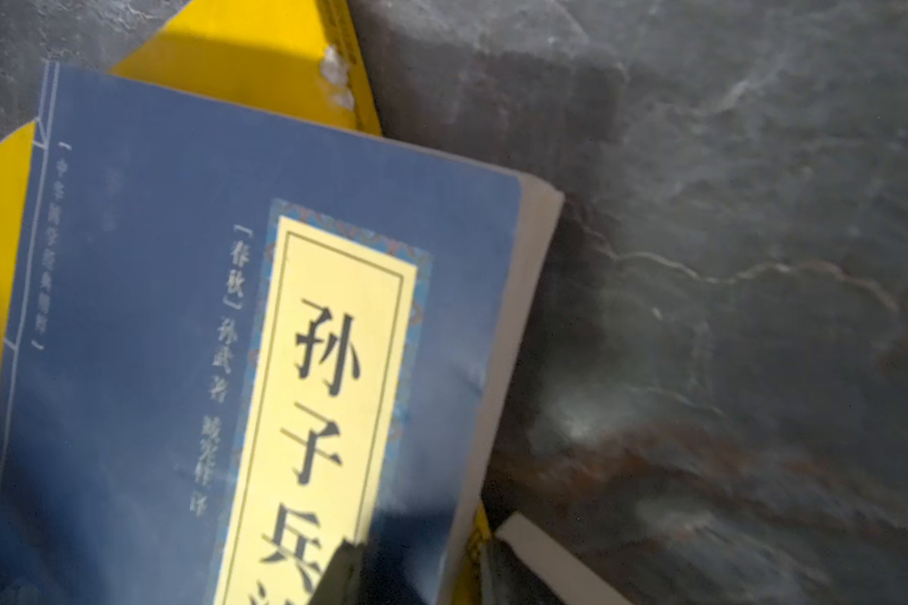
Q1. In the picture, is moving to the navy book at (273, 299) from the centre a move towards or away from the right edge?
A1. away from

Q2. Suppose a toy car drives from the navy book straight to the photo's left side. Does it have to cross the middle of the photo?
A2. no

